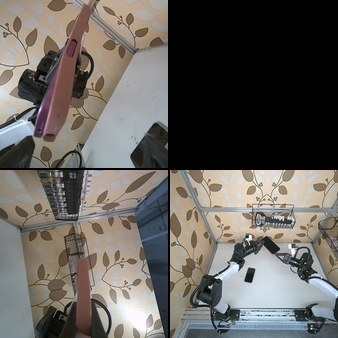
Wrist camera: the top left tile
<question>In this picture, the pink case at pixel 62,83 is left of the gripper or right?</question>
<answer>left</answer>
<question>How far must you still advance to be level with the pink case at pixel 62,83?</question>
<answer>approximately 6 millimetres</answer>
